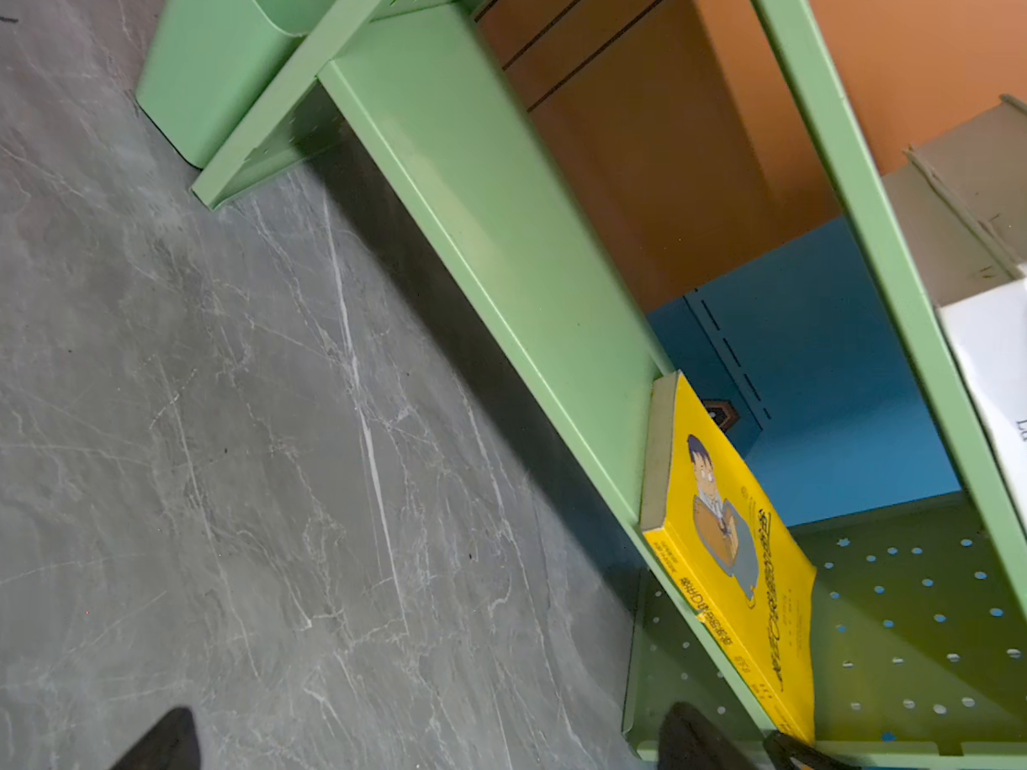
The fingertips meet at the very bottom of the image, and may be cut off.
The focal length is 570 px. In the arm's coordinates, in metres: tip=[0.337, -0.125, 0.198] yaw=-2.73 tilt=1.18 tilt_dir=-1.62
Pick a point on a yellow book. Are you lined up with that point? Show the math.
Yellow book: at (715, 532)
Where the gripper would land if lowered vertically: (49, 753)
Offset right in the picture ≈ 0.305 m
Offset up in the picture ≈ 0.114 m
Picture right, in the arm's axes = (cos(yaw), sin(yaw)) = (cos(-2.73), sin(-2.73)) = (-0.916, -0.400)
Picture up, in the arm's axes = (-sin(yaw), cos(yaw)) = (0.400, -0.916)
Move = offset right × picture right + offset up × picture up = 0.305 × (-0.916, -0.400) + 0.114 × (0.400, -0.916) = (-0.234, -0.226) m
New position = tip + move = (0.337, -0.125) + (-0.234, -0.226) = (0.103, -0.351) m
Length of the move = √((-0.234)² + (-0.226)²) = 0.325 m
Lined up (within 0.02 m)? 0.325 ≥ 0.02, so no
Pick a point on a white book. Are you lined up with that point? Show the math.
White book: at (995, 335)
Where the gripper would land if lowered vertically: (49, 753)
Offset right in the picture ≈ 0.188 m
Offset up in the picture ≈ 0.124 m
Picture right, in the arm's axes = (cos(yaw), sin(yaw)) = (cos(-2.73), sin(-2.73)) = (-0.916, -0.400)
Picture up, in the arm's axes = (-sin(yaw), cos(yaw)) = (0.400, -0.916)
Move = offset right × picture right + offset up × picture up = 0.188 × (-0.916, -0.400) + 0.124 × (0.400, -0.916) = (-0.123, -0.189) m
New position = tip + move = (0.337, -0.125) + (-0.123, -0.189) = (0.214, -0.314) m
Length of the move = √((-0.123)² + (-0.189)²) = 0.225 m
Lined up (within 0.02 m)? 0.225 ≥ 0.02, so no
